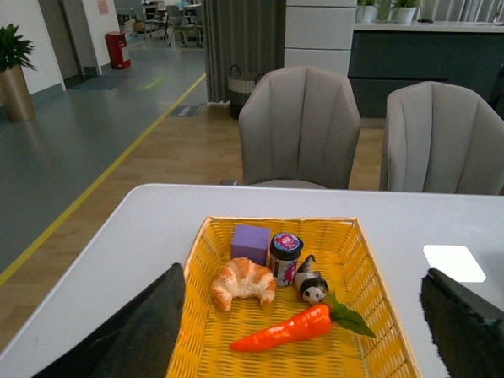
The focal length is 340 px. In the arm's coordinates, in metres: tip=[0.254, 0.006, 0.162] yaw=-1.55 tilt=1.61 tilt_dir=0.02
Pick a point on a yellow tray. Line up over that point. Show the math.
Yellow tray: at (371, 371)
Spot straight below the gripper: below the picture
Error right in the picture ≈ 0.129 m
Error up in the picture ≈ 0.194 m
Picture right, in the arm's axes = (cos(yaw), sin(yaw)) = (cos(-1.55), sin(-1.55)) = (0.021, -1.000)
Picture up, in the arm's axes = (-sin(yaw), cos(yaw)) = (1.000, 0.021)
Move = error right × picture right + error up × picture up = 0.129 × (0.021, -1.000) + 0.194 × (1.000, 0.021) = (0.197, -0.125) m
Goal = tip + move = (0.254, 0.006) + (0.197, -0.125) = (0.451, -0.119) m
Length of the move = √(0.197² + (-0.125)²) = 0.233 m
Lined up before the move (within 0.02 m)? 0.233 ≥ 0.02, so no
